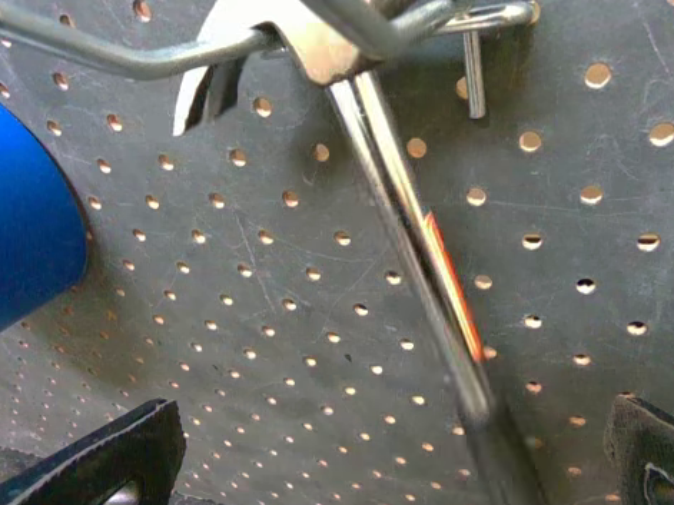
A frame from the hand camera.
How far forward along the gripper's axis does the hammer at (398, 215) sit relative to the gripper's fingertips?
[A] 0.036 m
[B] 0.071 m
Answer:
A
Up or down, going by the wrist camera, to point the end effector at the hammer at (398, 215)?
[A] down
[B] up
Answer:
B
